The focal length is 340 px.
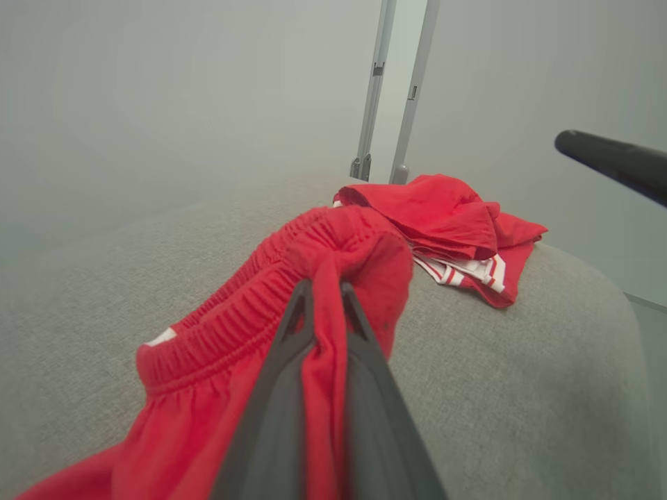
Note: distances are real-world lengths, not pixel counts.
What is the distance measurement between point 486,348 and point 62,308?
325 mm

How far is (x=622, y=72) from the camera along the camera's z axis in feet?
2.279

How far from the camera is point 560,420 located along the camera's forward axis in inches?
8.74

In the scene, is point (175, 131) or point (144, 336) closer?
point (144, 336)

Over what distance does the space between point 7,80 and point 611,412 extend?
2.421 ft

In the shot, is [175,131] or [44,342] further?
[175,131]

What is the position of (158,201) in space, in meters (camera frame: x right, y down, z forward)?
(-0.342, -0.096, 0.666)

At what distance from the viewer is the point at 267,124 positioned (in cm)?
79.2

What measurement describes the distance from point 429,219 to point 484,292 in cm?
9.1

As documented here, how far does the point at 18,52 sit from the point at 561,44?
0.963 metres

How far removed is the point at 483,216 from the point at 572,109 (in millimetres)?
673

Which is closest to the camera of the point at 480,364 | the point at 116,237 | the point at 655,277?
the point at 480,364

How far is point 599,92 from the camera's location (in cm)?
73.4

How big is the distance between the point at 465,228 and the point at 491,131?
720 millimetres

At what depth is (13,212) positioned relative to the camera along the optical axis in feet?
1.618

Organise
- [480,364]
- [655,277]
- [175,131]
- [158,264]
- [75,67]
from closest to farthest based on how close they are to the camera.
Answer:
1. [480,364]
2. [158,264]
3. [75,67]
4. [175,131]
5. [655,277]

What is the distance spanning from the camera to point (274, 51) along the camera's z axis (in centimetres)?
72.5

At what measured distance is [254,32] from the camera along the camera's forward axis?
675mm

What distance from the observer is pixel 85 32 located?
476 millimetres

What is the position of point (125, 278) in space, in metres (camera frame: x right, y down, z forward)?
(-0.174, 0.024, 0.280)

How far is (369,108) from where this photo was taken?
3.455ft

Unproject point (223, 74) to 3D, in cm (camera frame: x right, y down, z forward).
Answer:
(-21.2, -33.7, 66.3)
